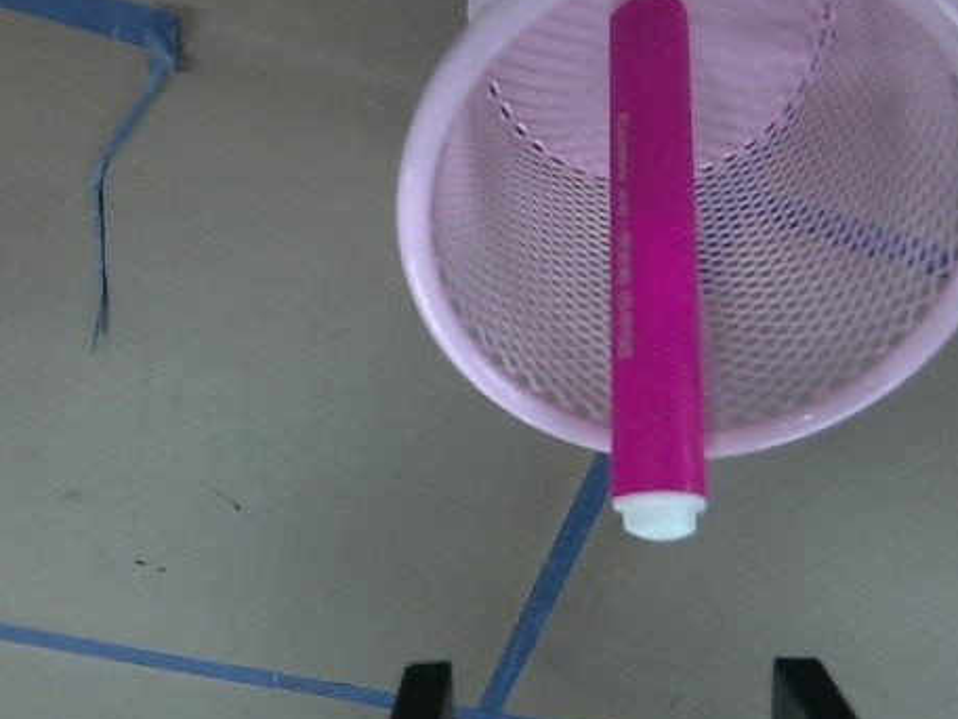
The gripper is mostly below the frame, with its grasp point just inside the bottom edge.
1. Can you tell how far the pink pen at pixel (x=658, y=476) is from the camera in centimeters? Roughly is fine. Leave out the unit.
15
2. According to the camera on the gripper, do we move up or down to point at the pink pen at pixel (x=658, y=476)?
up
